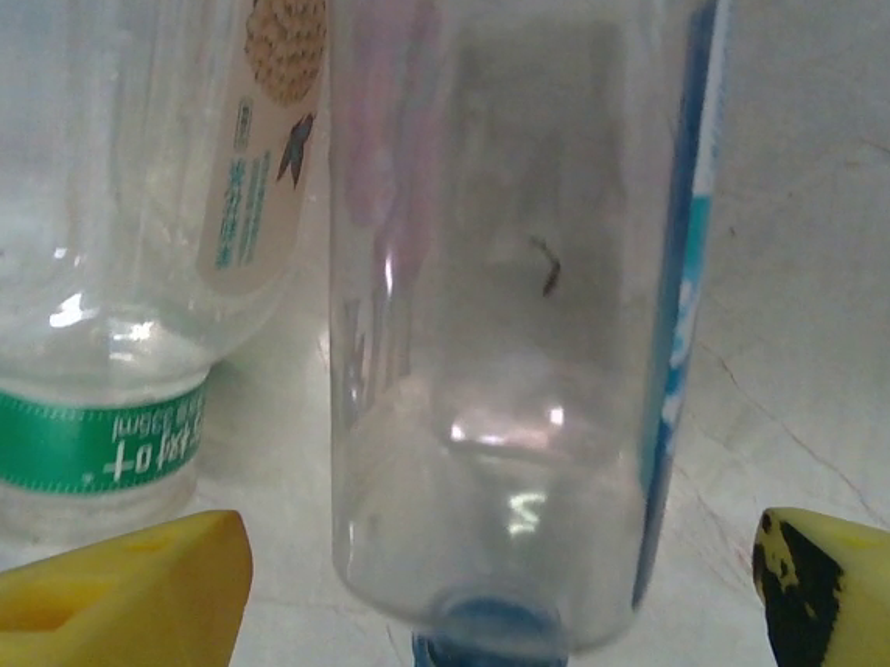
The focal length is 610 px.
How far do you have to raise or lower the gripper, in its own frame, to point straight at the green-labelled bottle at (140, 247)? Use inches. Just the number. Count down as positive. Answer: -1.6
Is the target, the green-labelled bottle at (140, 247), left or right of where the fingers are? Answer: left
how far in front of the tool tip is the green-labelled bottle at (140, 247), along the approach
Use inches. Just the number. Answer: 0.7
